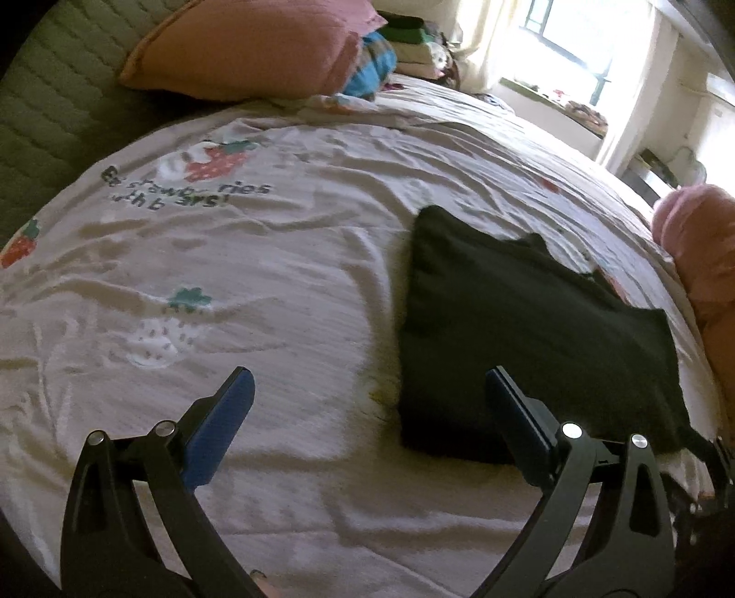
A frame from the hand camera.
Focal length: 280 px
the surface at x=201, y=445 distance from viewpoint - 63 millimeters
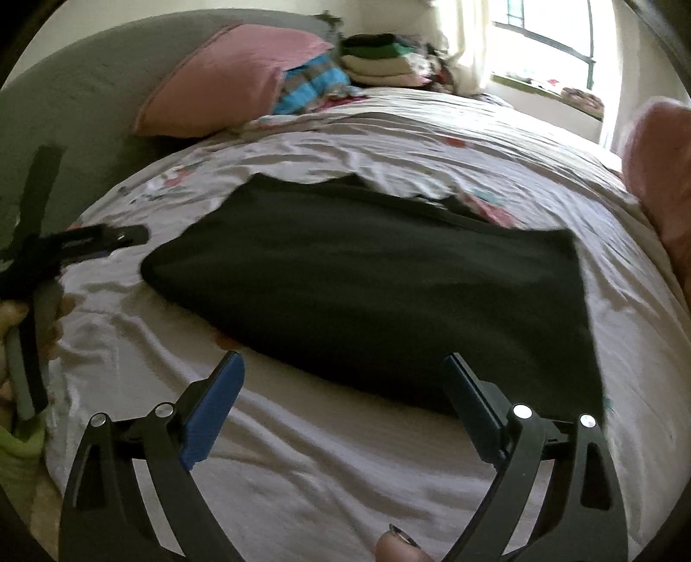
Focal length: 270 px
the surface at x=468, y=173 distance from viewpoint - 363 millimeters
